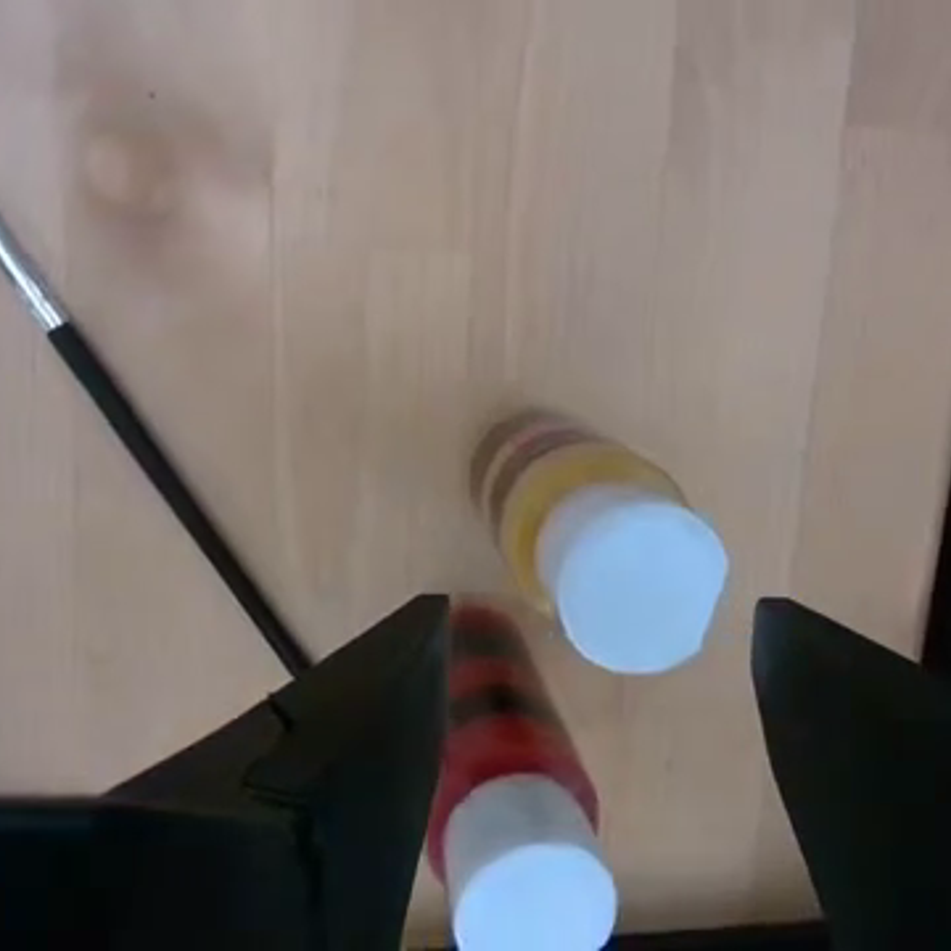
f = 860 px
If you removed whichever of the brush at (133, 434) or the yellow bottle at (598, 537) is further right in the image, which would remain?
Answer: the brush
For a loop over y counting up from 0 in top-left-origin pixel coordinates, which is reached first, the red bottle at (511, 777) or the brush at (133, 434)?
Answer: the brush
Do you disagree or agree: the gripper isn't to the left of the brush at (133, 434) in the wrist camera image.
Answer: agree
